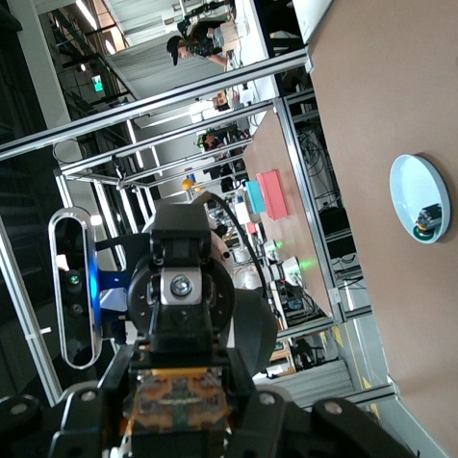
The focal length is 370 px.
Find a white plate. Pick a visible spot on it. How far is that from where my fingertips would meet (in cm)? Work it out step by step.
Where the fingertips would meet: at (183, 368), depth ≈ 16.4 cm
White plate: at (419, 188), depth ≈ 73.3 cm
Forward = object depth − fingertip depth = 73.3 − 16.4 = 56.9 cm
Right of the fingertips ≈ 42.8 cm
Down from the fingertips ≈ -14.8 cm
Total distance = √(forward² + right² + down²) = √(56.9² + 42.8² + (-14.8)²) = 72.7 cm
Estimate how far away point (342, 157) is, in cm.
113.5
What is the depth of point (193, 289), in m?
0.16
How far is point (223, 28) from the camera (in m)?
2.31
